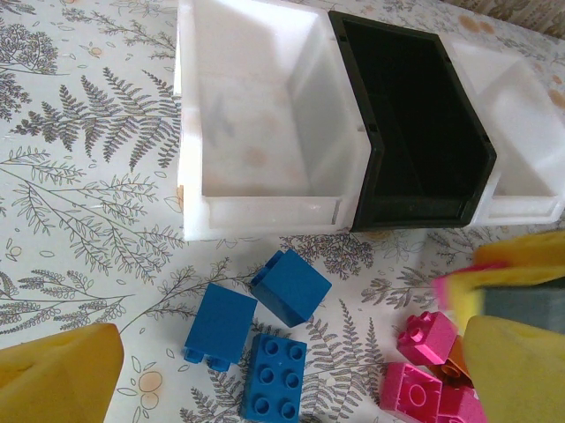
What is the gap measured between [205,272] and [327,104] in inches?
6.25

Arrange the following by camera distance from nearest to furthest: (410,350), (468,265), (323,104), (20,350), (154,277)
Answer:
(20,350)
(154,277)
(410,350)
(323,104)
(468,265)

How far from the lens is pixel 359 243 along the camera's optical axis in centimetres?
29.2

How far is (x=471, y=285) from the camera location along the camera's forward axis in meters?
0.162

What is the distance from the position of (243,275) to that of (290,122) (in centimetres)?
15.2

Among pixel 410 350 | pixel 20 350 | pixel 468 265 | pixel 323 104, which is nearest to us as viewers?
pixel 20 350

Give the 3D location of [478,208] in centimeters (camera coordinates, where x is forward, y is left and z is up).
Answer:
(29.4, -16.6, 0.3)

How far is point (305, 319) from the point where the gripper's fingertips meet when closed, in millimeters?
126

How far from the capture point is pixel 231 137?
0.293m

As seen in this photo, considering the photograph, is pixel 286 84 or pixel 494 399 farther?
pixel 286 84

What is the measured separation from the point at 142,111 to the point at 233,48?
9.5 cm

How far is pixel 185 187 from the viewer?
0.203m

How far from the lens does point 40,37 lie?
0.276 m

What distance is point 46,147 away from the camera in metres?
0.240

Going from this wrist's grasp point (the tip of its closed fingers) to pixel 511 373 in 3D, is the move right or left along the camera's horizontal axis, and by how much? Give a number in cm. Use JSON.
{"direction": "right", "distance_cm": 4.8}

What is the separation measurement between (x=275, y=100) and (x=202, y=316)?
0.216 metres

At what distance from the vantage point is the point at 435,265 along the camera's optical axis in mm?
308

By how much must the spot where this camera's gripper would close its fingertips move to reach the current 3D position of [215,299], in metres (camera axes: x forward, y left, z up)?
(0.109, 0.043, -0.017)

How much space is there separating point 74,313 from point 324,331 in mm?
163

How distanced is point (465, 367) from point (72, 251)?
10.79 inches

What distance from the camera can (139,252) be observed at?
0.230m

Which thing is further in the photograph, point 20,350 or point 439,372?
point 439,372

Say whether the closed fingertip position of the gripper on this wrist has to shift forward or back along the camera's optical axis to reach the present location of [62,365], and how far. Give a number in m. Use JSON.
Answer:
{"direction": "back", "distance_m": 0.022}

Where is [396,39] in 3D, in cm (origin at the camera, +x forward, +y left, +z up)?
(31.6, -10.3, 16.0)

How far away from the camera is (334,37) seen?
0.273 m

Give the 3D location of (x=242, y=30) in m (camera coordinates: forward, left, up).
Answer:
(0.284, 0.036, 0.151)

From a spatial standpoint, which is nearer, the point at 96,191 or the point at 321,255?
the point at 96,191
